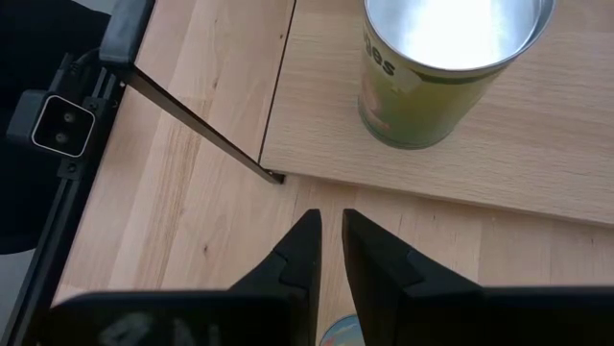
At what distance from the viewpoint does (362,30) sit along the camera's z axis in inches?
9.04

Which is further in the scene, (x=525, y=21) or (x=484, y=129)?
(x=484, y=129)

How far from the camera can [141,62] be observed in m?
0.309

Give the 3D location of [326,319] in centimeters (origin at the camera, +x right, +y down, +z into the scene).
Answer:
(1.5, 10.9, 23.1)

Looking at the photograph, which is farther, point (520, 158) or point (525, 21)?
point (520, 158)

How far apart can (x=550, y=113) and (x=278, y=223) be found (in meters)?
0.203

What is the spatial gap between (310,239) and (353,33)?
0.197 metres

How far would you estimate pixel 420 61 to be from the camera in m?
0.111

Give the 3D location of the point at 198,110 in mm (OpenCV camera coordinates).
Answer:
(-100, -59, 286)

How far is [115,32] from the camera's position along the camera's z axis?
0.289 feet

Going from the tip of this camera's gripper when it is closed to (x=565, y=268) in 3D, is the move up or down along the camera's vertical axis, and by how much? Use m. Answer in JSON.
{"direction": "down", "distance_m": 0.048}

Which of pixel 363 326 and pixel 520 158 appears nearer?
pixel 363 326

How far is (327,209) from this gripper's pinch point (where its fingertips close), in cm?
14.0

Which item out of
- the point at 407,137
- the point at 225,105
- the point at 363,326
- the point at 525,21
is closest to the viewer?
the point at 363,326

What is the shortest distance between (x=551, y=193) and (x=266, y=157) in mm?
182

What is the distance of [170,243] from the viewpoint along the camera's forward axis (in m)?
0.262

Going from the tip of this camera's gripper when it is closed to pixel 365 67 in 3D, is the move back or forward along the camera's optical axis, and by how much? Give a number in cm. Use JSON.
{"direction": "forward", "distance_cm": 4.3}

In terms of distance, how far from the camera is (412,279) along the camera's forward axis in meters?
0.060

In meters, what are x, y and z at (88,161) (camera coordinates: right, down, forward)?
(-0.203, -0.011, 0.287)

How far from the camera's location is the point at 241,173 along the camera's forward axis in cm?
26.7

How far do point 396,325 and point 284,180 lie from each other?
20.2 centimetres

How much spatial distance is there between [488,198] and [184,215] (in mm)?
232

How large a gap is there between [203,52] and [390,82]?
0.749 feet

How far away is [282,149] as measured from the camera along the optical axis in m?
0.218

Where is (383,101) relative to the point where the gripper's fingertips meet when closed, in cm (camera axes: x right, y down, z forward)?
(2.8, -5.5, 4.6)

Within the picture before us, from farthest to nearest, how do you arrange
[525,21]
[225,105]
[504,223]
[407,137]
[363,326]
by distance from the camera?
1. [225,105]
2. [504,223]
3. [407,137]
4. [525,21]
5. [363,326]

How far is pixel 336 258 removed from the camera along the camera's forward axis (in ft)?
0.786
